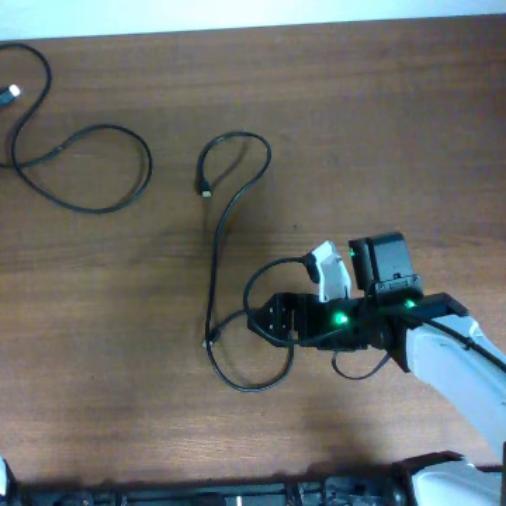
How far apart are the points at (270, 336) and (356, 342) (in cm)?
10.2
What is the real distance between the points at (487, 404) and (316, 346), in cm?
27.5
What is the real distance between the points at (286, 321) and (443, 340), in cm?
21.9
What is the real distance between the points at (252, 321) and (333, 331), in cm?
11.3
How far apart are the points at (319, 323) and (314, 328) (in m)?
0.010
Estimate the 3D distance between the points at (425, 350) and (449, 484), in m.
0.138
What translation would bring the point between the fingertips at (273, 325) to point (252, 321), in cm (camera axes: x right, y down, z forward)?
-3.3, -1.0, -3.9
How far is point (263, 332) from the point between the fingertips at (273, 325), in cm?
6.9
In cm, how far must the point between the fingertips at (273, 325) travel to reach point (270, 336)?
8.6
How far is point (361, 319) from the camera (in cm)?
73.2
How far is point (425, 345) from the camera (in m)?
0.593
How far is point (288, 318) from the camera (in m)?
0.777
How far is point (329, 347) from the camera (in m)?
0.787
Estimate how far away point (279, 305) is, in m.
0.777
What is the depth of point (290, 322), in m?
0.778
